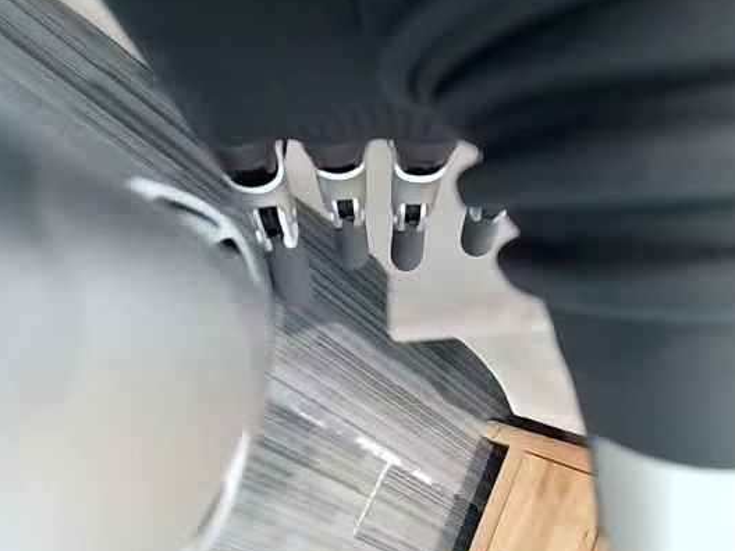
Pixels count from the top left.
Input: Can you measure the point at (732, 270) to the point at (109, 502)? (in millimeters) A rough figure will do. Spell it out.
Output: One hundred thirteen millimetres
Input: Find the distance between the point at (10, 184) and the point at (327, 125). (in millimeters) A rough figure will do. Spell it out.
Output: Sixty-four millimetres
Input: What's the distance from my viewpoint to the point at (109, 502)? (in millimeters) A rough figure will do. Spell it out.
Output: Eighty-five millimetres
Input: distance camera the point at (291, 240)
(in millimeters) A rough figure will do. Spell it out.
Output: One hundred sixty-seven millimetres
Input: does the point at (10, 184) sit further than 180 millimetres away from the lens
Output: Nope
Input: Would you say the point at (327, 125) is behind the point at (732, 270), depth-wise, from the camera's view?
Output: Yep
Input: The point at (184, 22) is how far from the point at (291, 240)? (in millimeters) A rough figure will do. Spell it out.
Output: One hundred three millimetres
